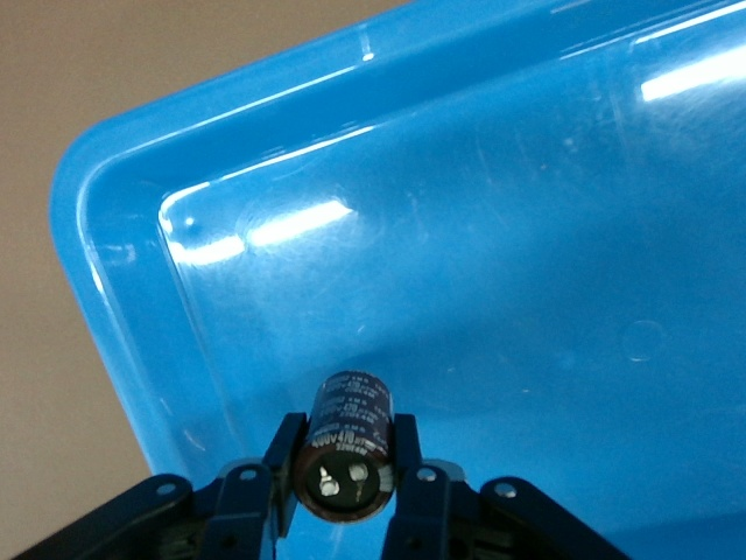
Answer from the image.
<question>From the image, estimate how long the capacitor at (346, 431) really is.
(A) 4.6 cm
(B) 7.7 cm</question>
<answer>(A)</answer>
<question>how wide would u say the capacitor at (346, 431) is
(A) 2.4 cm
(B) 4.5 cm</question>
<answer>(A)</answer>
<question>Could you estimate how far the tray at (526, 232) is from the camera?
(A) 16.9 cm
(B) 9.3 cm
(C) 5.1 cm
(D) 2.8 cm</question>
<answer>(A)</answer>
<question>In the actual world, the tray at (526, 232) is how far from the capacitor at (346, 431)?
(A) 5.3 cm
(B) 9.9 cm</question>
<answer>(B)</answer>
